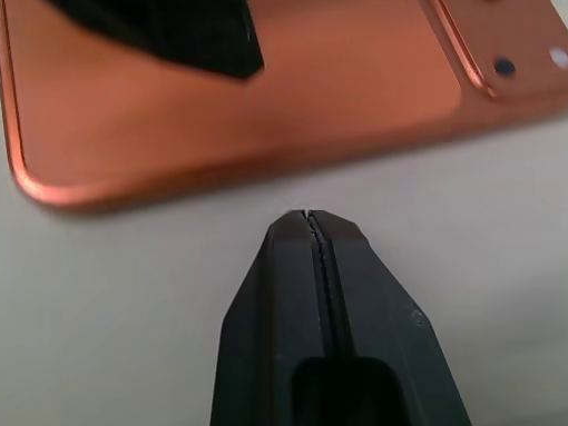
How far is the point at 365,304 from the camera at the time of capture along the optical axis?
0.211ft

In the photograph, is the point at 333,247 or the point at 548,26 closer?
the point at 333,247

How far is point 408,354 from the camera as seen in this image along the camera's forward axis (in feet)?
0.20

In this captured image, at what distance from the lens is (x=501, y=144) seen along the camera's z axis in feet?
0.42

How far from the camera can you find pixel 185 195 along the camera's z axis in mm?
107

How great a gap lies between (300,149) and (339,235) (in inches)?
1.69

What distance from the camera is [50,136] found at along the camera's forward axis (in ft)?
0.34

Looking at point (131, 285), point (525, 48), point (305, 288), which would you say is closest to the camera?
point (305, 288)

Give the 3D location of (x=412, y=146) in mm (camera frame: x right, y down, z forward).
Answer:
(35, -18, 120)

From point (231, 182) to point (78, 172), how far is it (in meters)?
0.04

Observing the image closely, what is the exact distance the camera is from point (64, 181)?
10.2 cm

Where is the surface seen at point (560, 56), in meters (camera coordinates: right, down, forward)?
(0.084, -0.048, 0.133)

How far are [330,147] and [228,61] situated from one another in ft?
0.13

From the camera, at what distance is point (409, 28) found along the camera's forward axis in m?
0.13

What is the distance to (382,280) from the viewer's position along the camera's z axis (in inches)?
2.71

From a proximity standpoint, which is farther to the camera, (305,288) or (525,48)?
(525,48)

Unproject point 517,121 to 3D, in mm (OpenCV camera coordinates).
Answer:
(68, -27, 129)

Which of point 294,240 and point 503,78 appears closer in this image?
point 294,240

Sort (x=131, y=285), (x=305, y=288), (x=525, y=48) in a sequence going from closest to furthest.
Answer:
(x=305, y=288)
(x=131, y=285)
(x=525, y=48)

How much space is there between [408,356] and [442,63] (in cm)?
9.7

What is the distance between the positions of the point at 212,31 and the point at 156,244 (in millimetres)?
47

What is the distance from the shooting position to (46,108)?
0.10 metres

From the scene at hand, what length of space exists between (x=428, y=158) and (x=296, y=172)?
0.04 metres
